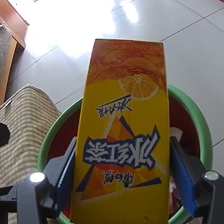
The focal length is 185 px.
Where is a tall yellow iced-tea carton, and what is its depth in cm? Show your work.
Position in the image: (126, 98)
Endpoints: (77, 135), (169, 137)
Size in the image = √((169 − 77)² + (137 − 135)²) = 92 px
Physical size ≈ 5.4 cm
Distance = focal length × physical size ÷ size in the image = 185 × 5.4 ÷ 92 = 10.9 cm
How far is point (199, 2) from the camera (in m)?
1.003
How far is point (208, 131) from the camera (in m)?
0.193
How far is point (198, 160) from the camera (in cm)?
9.0
